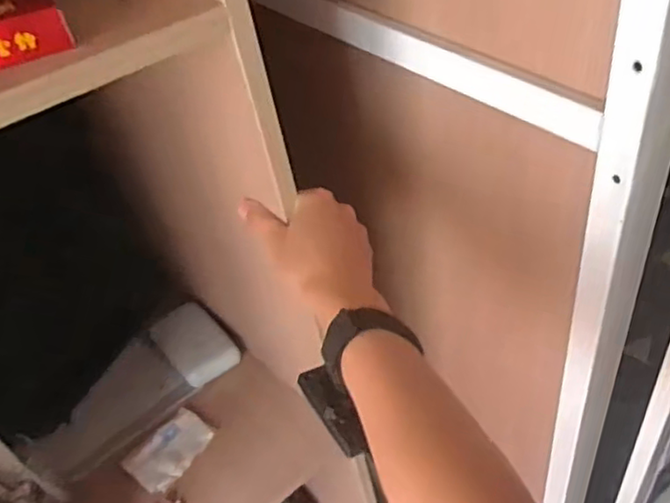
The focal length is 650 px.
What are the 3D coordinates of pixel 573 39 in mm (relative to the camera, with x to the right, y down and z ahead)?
(162, -140, 430)

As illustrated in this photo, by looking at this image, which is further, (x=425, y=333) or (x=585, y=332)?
(x=425, y=333)

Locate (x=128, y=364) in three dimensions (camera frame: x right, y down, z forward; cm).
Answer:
(-25.0, 14.7, 85.1)

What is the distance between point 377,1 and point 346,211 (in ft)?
0.633

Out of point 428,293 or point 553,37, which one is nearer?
point 553,37

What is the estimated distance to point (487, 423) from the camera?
2.614 ft

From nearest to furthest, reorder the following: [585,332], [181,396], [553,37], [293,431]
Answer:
1. [553,37]
2. [585,332]
3. [293,431]
4. [181,396]

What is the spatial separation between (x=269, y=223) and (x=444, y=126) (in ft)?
0.618

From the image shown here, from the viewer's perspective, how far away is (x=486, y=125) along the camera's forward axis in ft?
1.760

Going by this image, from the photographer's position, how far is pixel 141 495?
716 mm

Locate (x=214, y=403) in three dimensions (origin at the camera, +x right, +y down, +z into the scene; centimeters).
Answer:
(-13.6, 18.4, 78.4)

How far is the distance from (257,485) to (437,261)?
318 mm

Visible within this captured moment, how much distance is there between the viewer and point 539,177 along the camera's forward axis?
1.689 ft

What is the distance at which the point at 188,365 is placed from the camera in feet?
2.724

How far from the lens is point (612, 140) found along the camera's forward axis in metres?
0.426

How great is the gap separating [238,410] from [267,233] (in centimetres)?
30.8

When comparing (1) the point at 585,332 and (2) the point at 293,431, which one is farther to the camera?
(2) the point at 293,431

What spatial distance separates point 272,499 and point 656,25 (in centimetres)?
58.8

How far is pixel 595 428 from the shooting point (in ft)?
2.207

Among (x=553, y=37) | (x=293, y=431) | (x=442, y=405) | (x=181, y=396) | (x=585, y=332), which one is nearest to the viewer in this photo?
(x=442, y=405)

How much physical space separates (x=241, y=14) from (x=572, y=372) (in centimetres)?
41.7

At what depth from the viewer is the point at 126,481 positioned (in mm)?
722

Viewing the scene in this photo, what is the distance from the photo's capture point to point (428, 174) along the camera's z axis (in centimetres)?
65.5
